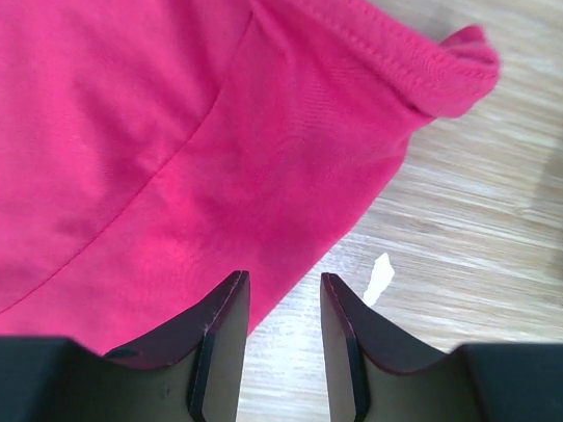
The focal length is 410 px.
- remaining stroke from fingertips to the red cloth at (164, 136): 2 inches
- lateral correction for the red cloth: left
